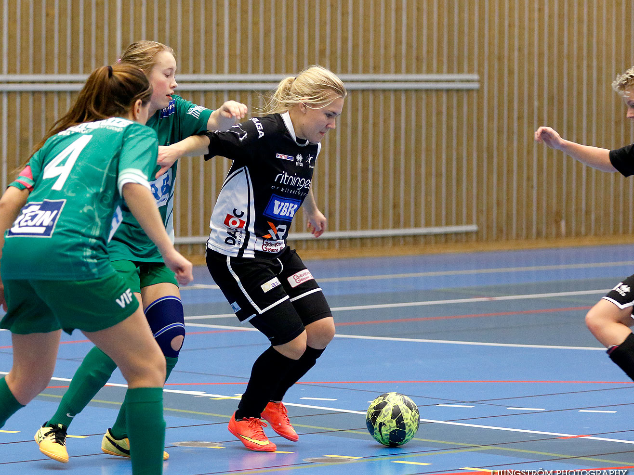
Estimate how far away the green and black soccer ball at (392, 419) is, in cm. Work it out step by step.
Edges: (392, 392), (392, 446)
Real size ~ 23.1 cm
Size in pixels = 446 - 392 = 54 px
Focal length ~ 2170 px
Depth = focal length * real size / size in pixels = 2170 * 23.1 / 54 = 928.3 cm
